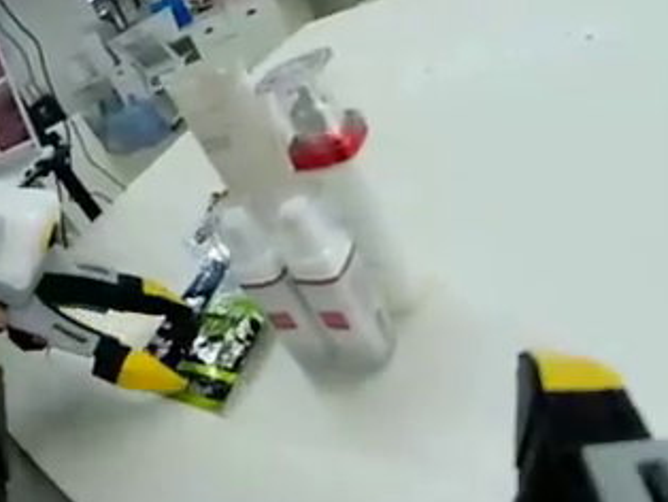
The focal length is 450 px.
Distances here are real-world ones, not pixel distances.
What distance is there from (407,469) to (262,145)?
186 mm

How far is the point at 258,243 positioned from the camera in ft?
0.714

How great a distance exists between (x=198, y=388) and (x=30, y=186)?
19.10 inches

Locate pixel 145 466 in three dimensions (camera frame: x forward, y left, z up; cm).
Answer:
(25.7, 11.7, -15.1)

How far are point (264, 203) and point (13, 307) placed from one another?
0.191m

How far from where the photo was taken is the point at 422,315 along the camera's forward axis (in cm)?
27.7

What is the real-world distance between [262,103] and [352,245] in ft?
0.278

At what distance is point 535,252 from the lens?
0.894 feet

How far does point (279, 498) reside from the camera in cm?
21.5

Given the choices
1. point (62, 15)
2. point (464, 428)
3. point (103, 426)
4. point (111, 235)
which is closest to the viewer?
point (464, 428)

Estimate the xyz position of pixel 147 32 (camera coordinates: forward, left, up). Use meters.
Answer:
(3.031, 1.469, 1.725)

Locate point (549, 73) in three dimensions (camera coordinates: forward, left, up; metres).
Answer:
(0.417, -0.242, 0.177)

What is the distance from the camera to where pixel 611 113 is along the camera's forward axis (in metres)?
0.327

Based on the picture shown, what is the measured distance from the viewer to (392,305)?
0.270 meters

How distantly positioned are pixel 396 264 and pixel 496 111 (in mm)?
244

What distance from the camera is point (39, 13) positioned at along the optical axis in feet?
10.468

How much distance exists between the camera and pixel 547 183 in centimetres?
30.9

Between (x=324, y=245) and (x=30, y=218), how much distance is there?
0.187m

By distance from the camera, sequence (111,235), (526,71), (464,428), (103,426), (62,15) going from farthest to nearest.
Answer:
(62,15), (111,235), (526,71), (103,426), (464,428)

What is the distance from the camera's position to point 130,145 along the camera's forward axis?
3.339 m

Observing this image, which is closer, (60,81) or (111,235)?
(111,235)

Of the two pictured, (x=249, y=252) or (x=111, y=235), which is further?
(x=111, y=235)

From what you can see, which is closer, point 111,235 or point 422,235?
point 422,235
